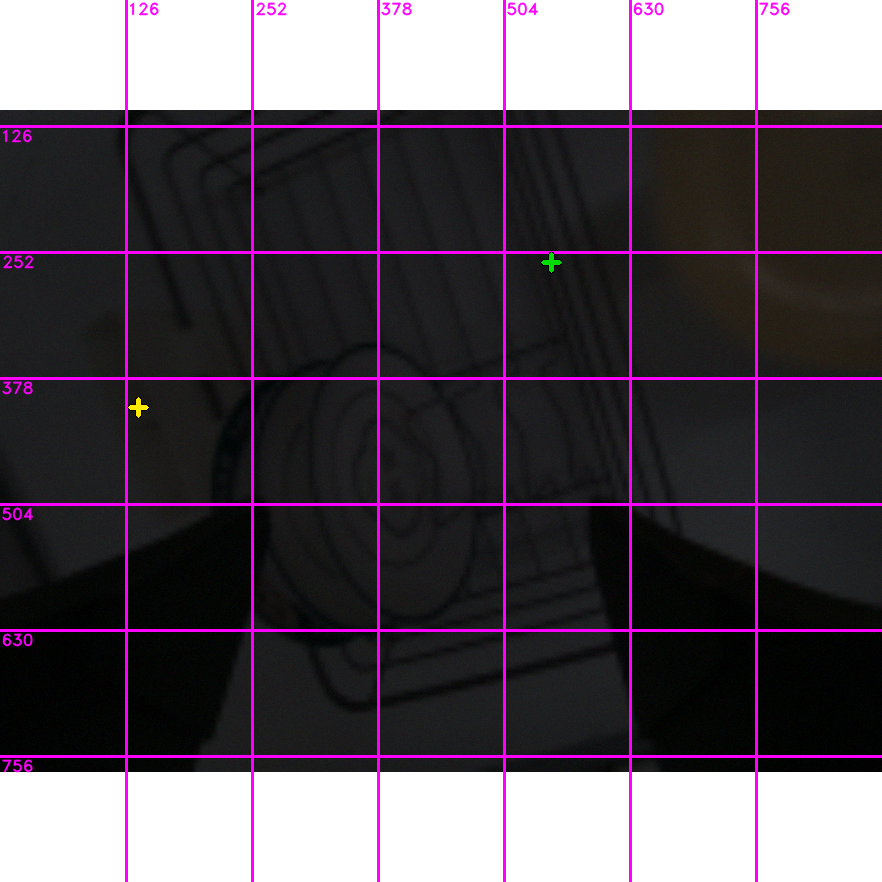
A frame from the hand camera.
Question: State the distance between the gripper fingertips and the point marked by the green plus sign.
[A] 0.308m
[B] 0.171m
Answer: A

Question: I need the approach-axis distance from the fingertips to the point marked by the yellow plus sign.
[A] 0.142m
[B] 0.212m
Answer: A

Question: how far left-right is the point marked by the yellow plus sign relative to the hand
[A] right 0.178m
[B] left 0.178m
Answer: B

